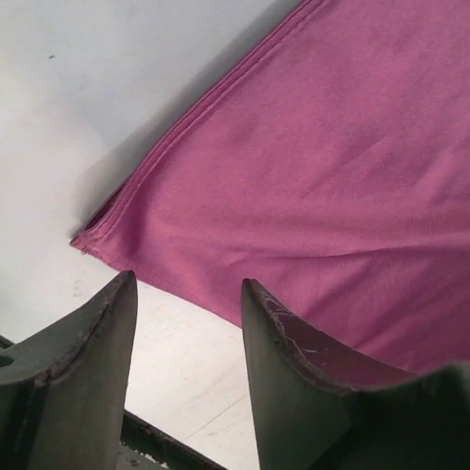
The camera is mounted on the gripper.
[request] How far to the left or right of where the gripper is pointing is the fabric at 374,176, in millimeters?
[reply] 92 to the right
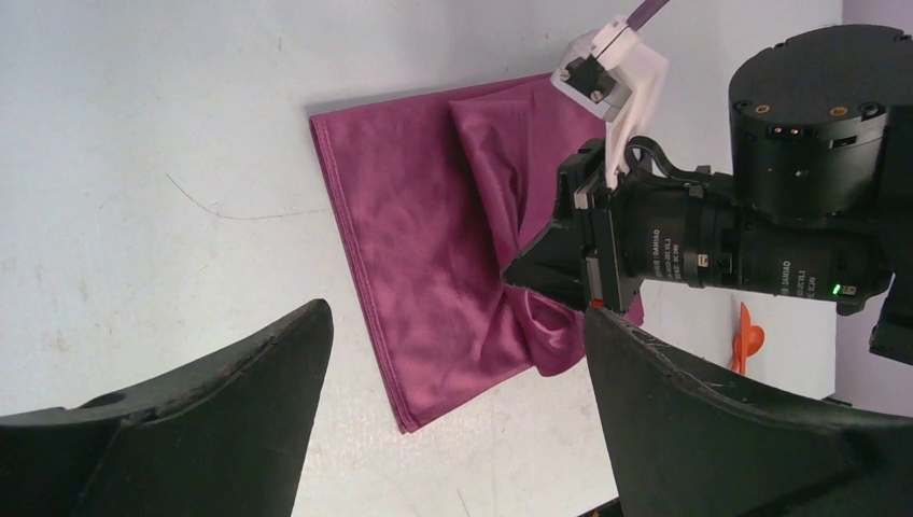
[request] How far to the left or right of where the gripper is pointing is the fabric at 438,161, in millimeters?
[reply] 13 to the left
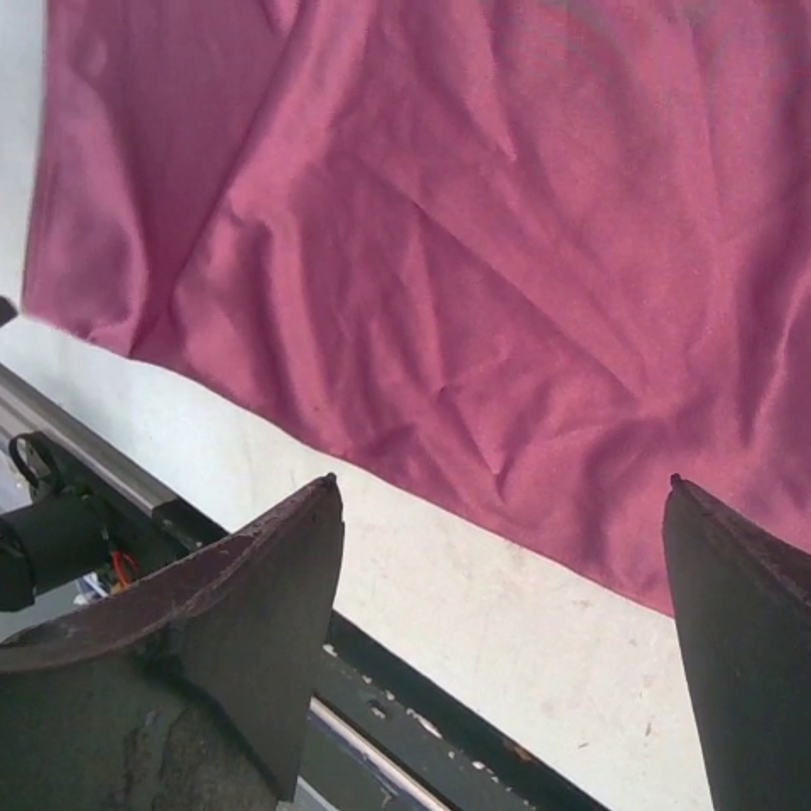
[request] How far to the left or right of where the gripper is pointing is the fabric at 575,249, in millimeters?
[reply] 27 to the right
